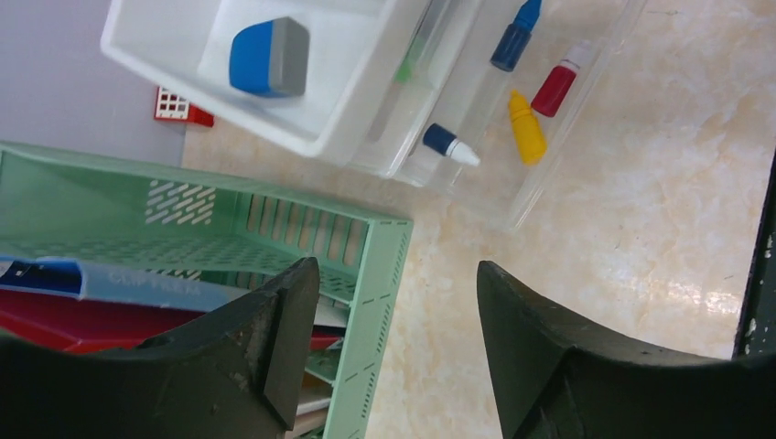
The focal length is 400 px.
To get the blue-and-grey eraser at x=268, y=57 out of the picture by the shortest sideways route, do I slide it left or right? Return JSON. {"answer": "left"}
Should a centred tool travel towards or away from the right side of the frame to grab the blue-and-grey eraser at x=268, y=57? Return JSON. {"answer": "away from"}
